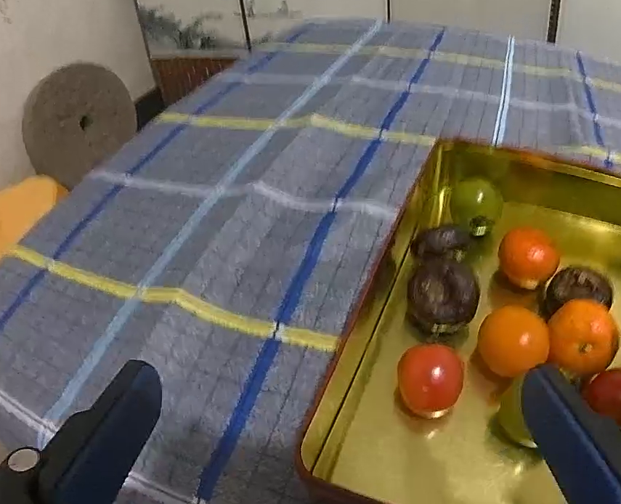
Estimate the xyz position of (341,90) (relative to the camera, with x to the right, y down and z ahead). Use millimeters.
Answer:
(32, -174, 459)

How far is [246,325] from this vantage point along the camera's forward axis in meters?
0.256

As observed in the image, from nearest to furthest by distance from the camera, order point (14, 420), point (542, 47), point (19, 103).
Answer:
point (14, 420) < point (542, 47) < point (19, 103)

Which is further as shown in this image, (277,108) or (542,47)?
(542,47)

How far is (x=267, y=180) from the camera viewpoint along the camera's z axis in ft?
1.114

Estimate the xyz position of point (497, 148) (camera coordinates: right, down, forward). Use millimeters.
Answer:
(124, -69, 274)

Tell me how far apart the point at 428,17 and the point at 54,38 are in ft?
4.102

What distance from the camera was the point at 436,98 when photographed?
0.431 metres

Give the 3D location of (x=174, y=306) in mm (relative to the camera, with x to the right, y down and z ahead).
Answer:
(-82, 33, 259)

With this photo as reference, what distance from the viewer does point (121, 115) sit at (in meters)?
1.520

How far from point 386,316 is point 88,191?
298 mm

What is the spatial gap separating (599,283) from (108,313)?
0.301m

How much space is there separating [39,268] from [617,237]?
1.446 feet

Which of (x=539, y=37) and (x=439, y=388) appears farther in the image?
(x=539, y=37)

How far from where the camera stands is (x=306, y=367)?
0.232m

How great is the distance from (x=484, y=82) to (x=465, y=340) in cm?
34.5

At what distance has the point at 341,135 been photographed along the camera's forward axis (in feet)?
1.275

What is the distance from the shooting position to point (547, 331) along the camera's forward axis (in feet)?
0.651

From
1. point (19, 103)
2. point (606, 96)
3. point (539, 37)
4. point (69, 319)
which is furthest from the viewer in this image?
point (19, 103)

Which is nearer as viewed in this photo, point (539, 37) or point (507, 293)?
point (507, 293)

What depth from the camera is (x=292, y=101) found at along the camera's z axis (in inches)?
17.82

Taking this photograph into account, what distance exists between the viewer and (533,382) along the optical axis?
4.04 inches
